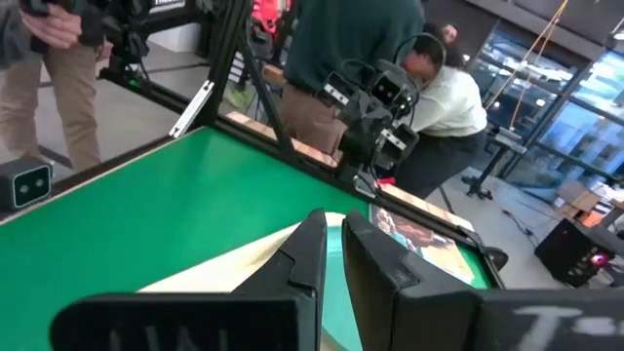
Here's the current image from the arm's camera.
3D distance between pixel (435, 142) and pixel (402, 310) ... 4.8 feet
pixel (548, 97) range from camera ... 13.7 feet
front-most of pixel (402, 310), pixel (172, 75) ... Pixel (402, 310)
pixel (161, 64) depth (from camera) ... 10.7 feet
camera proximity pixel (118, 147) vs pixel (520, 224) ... Pixel (118, 147)
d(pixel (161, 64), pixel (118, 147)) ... 5.9 feet
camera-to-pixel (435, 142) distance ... 4.6 feet
